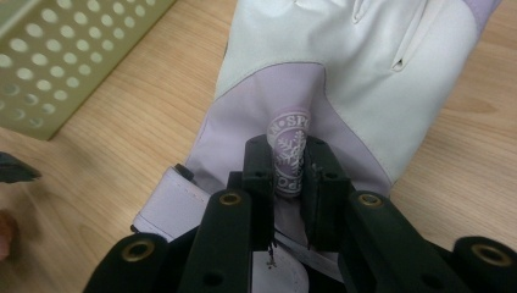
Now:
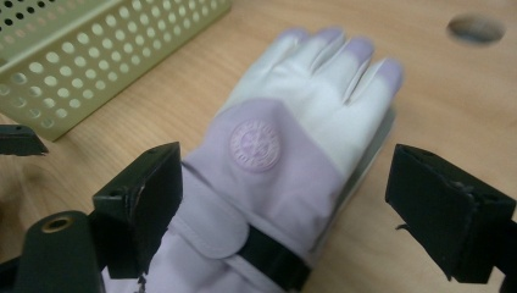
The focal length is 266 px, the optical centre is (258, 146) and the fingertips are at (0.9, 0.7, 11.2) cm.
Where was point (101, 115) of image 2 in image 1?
[94, 104]
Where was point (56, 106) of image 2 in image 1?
[40, 102]
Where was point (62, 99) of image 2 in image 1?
[45, 93]
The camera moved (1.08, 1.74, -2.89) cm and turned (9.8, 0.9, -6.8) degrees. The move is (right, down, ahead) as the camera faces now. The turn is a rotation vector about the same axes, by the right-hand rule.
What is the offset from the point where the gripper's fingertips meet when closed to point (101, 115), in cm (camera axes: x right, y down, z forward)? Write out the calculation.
Same point in image 1: (94, 104)
Lens distortion: small
Without the rotation = (94, 104) rotated by (-9.8, -0.9, 6.8) degrees = (95, 130)
Parallax in y = 130 - 115 = 15 px
Pixels from centre = 130 - 146 = -16 px
Depth = (focal length · move down - pixels from centre · move ahead) / parallax = (266 · 1.74 - (-16) · (-2.89)) / 15 = (462.84 - 46.24) / 15 = 416.6 / 15 = 27.8 cm
Right of the camera = (x - centre x) · depth / focal length = (101 - 258) · 27.8 / 266 = -16.4 cm
Down from the camera = (y - centre y) · depth / focal length = (115 - 146) · 27.8 / 266 = -3.2 cm
From the fingertips = (right, down, depth) - fingertips = (-16.4, -3.2, 27.8) - (0.9, 0.7, 11.2) = (-17.3, -3.9, 16.6) cm
Between the fingers? no
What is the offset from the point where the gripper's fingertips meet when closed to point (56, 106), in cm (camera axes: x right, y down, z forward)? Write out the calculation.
Same point in image 1: (40, 102)
Lens distortion: small
Without the rotation = (40, 102) rotated by (-9.8, -0.9, 6.8) degrees = (42, 122)
Parallax in y = 122 - 106 = 16 px
Pixels from centre = 122 - 146 = -24 px
Depth = (focal length · move down - pixels from centre · move ahead) / parallax = (266 · 1.74 - (-24) · (-2.89)) / 16 = (462.84 - 69.36) / 16 = 393.48 / 16 = 24.6 cm
Right of the camera = (x - centre x) · depth / focal length = (56 - 258) · 24.6 / 266 = -18.7 cm
Down from the camera = (y - centre y) · depth / focal length = (106 - 146) · 24.6 / 266 = -3.7 cm
From the fingertips = (right, down, depth) - fingertips = (-18.7, -3.7, 24.6) - (0.9, 0.7, 11.2) = (-19.6, -4.4, 13.4) cm
Between the fingers? no
